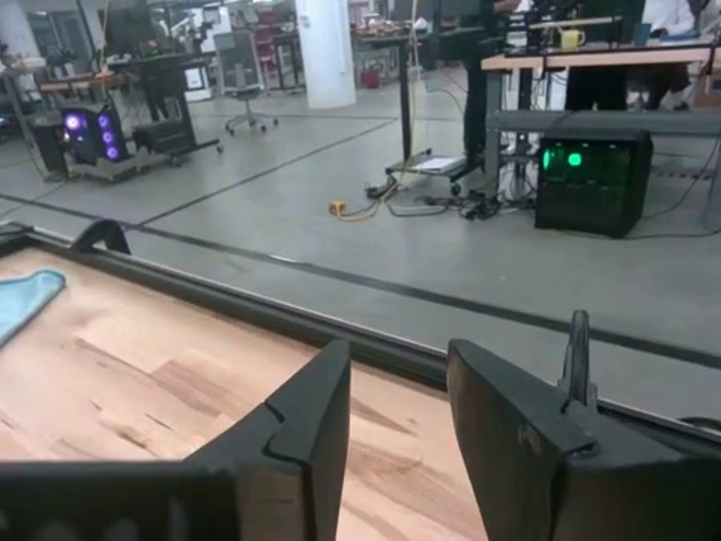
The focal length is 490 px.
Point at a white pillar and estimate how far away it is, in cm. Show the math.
Position in the image: (328, 57)
Edges: (302, 55), (350, 50)
Size in the image = sqrt((350 - 302)^2 + (55 - 50)^2) = 48 px
Physical size ≈ 54.0 cm
Depth = focal length * physical size / size in the image = 490 * 54.0 / 48 = 551.2 cm
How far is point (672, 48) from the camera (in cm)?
216.6
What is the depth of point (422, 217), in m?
2.907
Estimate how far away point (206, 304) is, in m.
0.492
